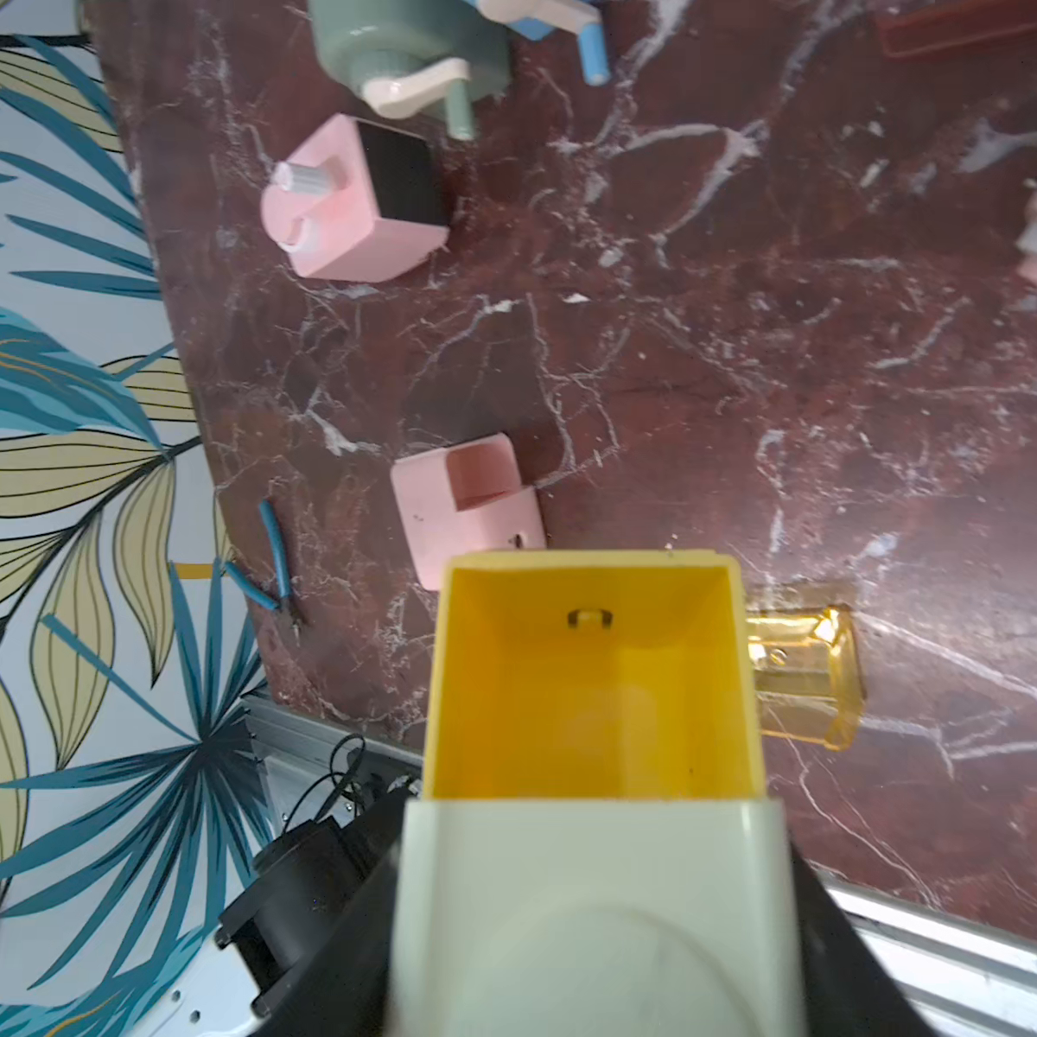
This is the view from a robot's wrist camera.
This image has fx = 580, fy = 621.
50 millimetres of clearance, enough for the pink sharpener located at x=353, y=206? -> No
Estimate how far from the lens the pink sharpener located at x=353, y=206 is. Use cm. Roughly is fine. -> 29
